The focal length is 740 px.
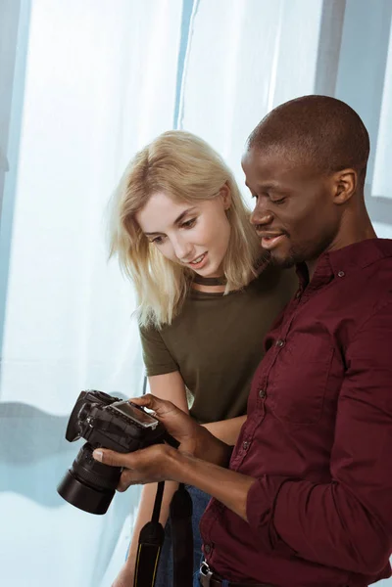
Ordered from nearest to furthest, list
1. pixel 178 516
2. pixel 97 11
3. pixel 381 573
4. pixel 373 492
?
pixel 373 492, pixel 381 573, pixel 178 516, pixel 97 11

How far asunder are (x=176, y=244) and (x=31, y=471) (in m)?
0.82

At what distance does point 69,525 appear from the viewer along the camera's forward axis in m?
1.90

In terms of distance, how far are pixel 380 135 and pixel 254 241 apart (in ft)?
2.93

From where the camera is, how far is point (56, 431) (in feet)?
6.07

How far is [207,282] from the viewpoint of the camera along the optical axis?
4.71 feet

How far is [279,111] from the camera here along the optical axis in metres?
0.98

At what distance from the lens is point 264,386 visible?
982 mm

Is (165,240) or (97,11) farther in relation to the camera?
(97,11)

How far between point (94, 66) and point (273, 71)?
1.60ft

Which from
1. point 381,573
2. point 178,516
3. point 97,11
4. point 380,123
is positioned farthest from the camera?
point 380,123

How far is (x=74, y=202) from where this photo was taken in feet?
5.96

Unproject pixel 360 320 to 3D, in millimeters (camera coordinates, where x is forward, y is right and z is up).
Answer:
(877, 194, -32)

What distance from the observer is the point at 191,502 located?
1267 mm

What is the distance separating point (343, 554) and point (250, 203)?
4.04 ft

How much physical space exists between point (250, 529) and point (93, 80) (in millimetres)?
1194

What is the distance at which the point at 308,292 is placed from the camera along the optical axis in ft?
3.30

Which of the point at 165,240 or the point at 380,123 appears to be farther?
the point at 380,123

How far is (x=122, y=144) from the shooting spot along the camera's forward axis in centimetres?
184

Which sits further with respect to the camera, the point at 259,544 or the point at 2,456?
the point at 2,456

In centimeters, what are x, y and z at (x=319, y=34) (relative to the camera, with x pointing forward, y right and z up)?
(204, 34, 71)

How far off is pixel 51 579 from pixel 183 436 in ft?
3.14

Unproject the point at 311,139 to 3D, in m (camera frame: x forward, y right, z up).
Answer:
(0.94, 0.15, 0.20)
